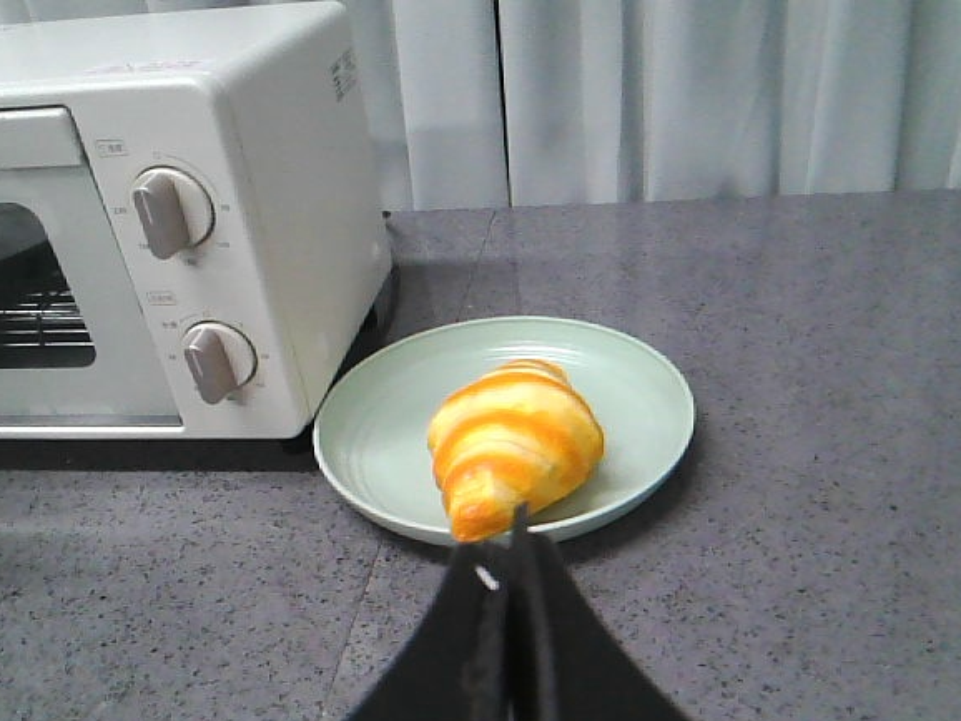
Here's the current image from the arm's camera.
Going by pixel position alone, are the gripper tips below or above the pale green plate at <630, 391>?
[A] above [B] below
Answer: B
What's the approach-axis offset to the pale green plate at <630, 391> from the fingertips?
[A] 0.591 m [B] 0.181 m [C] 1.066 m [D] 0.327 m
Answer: D
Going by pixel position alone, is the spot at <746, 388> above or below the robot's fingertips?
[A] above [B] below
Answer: A
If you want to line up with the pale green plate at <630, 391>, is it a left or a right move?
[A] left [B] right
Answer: B
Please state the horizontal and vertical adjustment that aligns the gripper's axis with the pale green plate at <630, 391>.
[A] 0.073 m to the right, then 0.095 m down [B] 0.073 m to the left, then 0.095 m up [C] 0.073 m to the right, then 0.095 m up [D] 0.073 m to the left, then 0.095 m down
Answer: A
